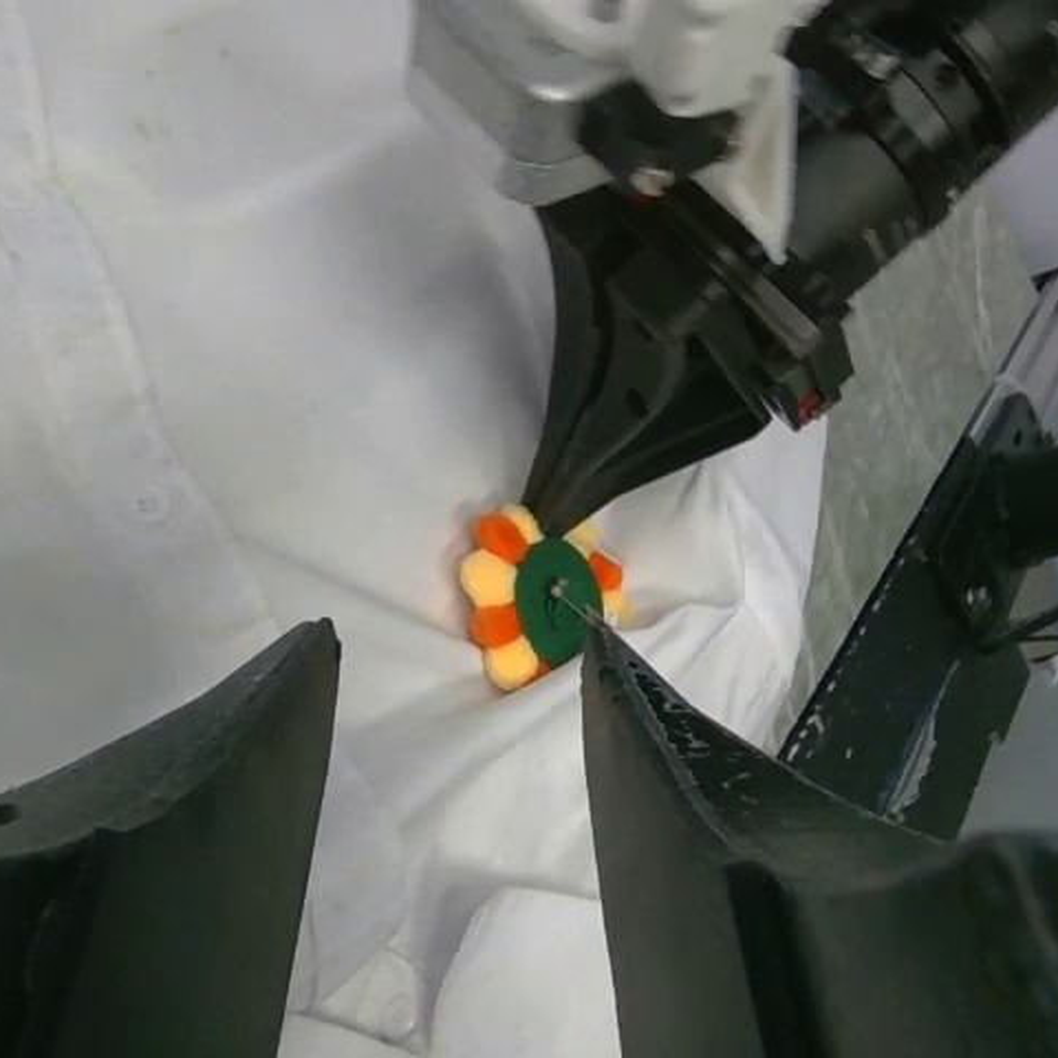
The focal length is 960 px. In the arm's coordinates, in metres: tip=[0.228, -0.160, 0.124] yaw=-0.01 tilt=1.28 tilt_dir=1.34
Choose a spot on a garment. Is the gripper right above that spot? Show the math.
Garment: at (60, 296)
Going straight down, the gripper lands at: (202, 715)
Offset right in the image ≈ -0.049 m
Offset up in the image ≈ 0.097 m
Image right, in the arm's axes = (cos(yaw), sin(yaw)) = (cos(-0.01), sin(-0.01)) = (1.000, -0.010)
Image up, in the arm's axes = (-sin(yaw), cos(yaw)) = (0.010, 1.000)
Move = offset right × image right + offset up × image up = -0.049 × (1.000, -0.010) + 0.097 × (0.010, 1.000) = (-0.048, 0.097) m
Goal = tip + move = (0.228, -0.160) + (-0.048, 0.097) = (0.180, -0.063) m
Distance to move = √((-0.048)² + 0.097²) = 0.108 m
Lined up (within 0.02 m)? 0.108 ≥ 0.02, so no
